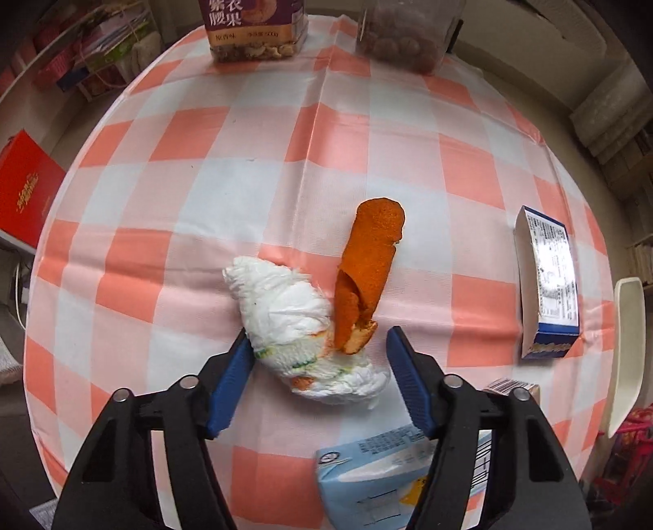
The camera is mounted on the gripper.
Between the point at x=403, y=133 and the point at x=215, y=447, what's the distance?
(a) 0.157 meters
(b) 0.352 meters
(c) 0.235 meters
Answer: (c) 0.235 meters
Which one is deeper in the image, the point at x=320, y=86 or the point at x=142, y=359?
(a) the point at x=320, y=86
(b) the point at x=142, y=359
Answer: (a) the point at x=320, y=86
Depth order question: does the point at x=214, y=401 come after the point at x=215, y=447 going away from the camera?
(a) No
(b) Yes
Answer: (a) No
How far away from the viewer does the point at x=360, y=91 sit?
(a) 0.167 meters
(b) 0.234 meters
Answer: (a) 0.167 meters
please estimate depth for the point at x=403, y=133
(a) 0.158 meters
(b) 0.268 meters
Answer: (a) 0.158 meters
Can you measure the point at x=142, y=359 to the point at x=214, y=401?
(a) 0.041 meters
(b) 0.081 meters
Answer: (b) 0.081 meters
